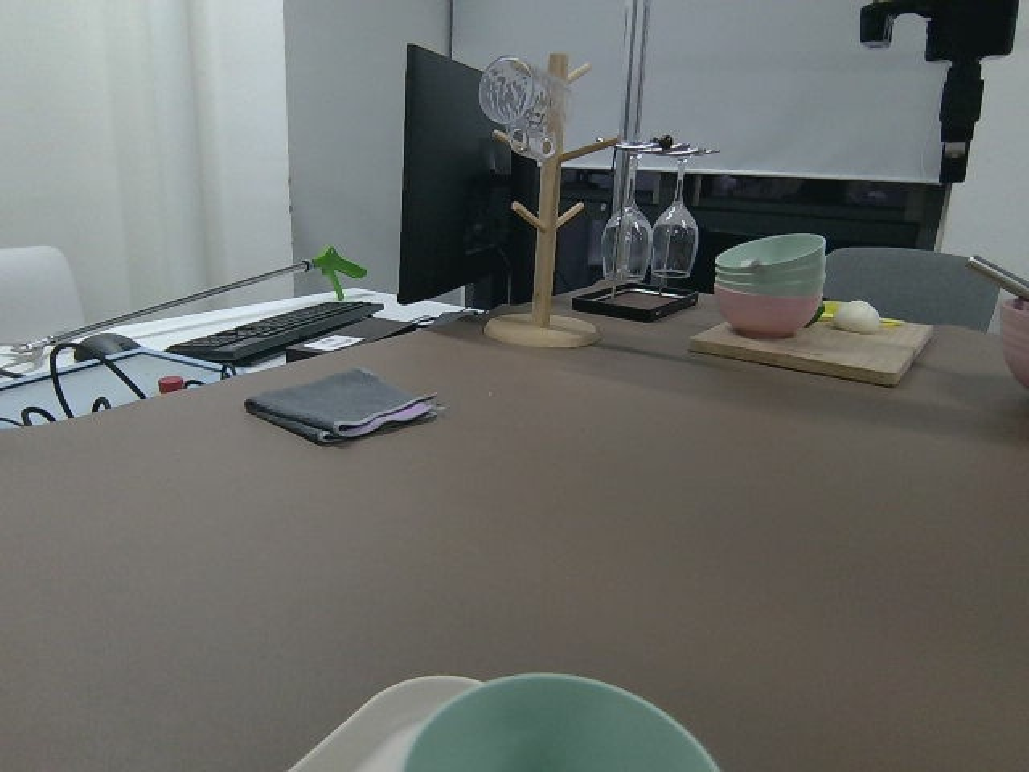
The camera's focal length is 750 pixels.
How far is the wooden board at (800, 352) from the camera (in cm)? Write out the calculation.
True span ≈ 25.8 cm
Edge pixels: (696, 351), (917, 354)
Span in the image = √((917 − 696)² + (354 − 351)²) = 221 px
Distance from the camera = focal length × true span / span in the image = 750 × 25.8 / 221 = 87.6 cm
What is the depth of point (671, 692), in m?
0.328
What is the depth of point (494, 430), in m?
0.635
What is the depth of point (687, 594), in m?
0.404
